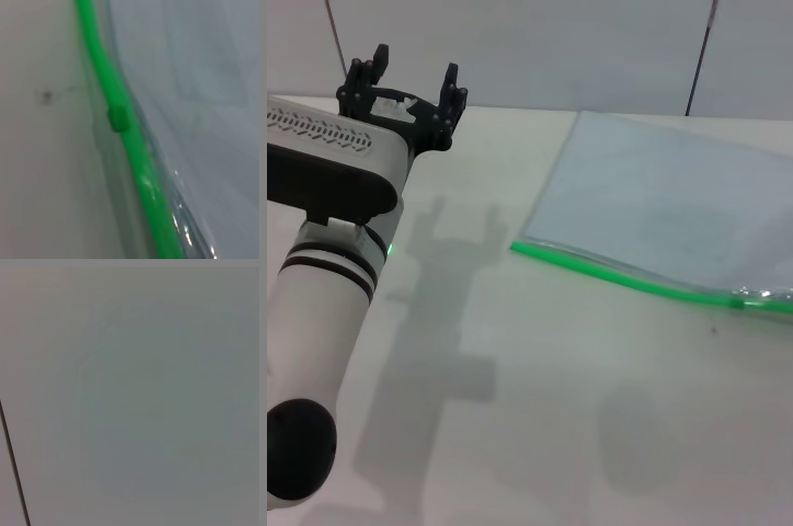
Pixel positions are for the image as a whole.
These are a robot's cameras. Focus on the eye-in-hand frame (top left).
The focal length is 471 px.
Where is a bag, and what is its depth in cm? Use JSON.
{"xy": [219, 39], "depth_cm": 30.4}
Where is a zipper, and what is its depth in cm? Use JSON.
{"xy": [97, 55], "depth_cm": 23.0}
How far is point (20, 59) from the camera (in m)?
0.200
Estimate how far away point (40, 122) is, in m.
0.196
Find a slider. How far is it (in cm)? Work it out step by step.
Position in the image: (118, 118)
Endpoints: (114, 106), (121, 132)
Size in the image = √((121 − 114)² + (132 − 106)²) = 27 px
Physical size ≈ 1.3 cm
Depth = focal length × physical size ÷ size in the image = 471 × 1.3 ÷ 27 = 22.7 cm
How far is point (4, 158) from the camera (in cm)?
18.0
